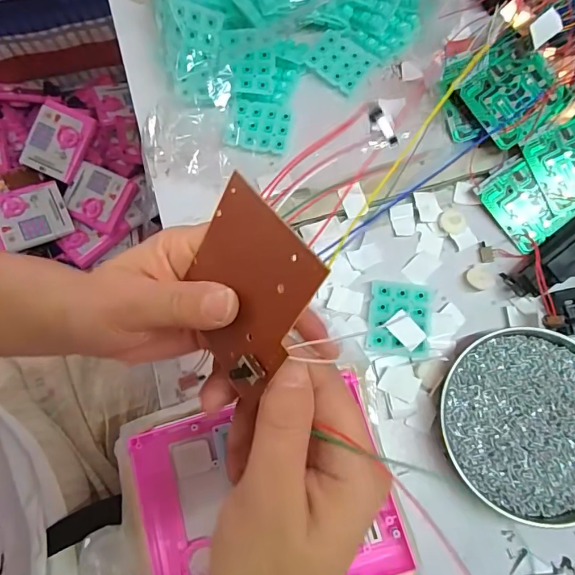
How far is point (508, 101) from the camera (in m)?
0.37
